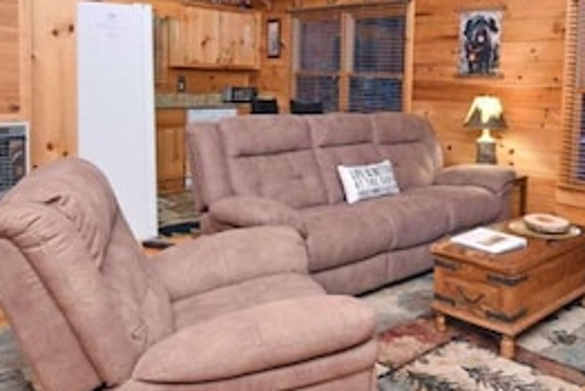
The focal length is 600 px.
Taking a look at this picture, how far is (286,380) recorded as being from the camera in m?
1.66

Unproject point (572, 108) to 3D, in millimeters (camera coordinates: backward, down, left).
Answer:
(-4313, -665, -2163)

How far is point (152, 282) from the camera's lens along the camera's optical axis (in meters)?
2.23

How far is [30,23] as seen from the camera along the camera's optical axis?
143 inches

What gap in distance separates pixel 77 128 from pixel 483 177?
2.67 metres

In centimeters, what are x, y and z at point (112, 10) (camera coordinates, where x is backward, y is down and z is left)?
(-426, -128, 118)

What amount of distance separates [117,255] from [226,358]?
2.05 ft

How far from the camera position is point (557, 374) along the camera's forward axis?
2.47 m

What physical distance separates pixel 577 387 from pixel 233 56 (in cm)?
567

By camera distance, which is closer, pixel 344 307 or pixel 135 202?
pixel 344 307

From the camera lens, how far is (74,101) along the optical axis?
391 cm

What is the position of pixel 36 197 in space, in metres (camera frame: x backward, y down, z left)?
(-1.68, -0.01, 0.63)

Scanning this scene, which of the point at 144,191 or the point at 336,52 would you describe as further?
the point at 336,52

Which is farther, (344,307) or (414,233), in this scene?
(414,233)

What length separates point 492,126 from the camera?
4603 millimetres

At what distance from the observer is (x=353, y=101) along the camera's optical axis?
6265 mm

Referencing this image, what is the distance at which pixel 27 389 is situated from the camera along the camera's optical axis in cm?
264

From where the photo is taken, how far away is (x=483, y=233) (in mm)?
2988

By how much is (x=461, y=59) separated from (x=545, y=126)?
988mm

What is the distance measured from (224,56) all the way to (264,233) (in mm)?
4780

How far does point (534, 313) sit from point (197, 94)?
16.5 ft

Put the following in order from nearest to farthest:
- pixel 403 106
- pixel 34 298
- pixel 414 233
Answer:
pixel 34 298
pixel 414 233
pixel 403 106

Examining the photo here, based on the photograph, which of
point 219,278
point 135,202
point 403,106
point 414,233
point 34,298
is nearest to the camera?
point 34,298
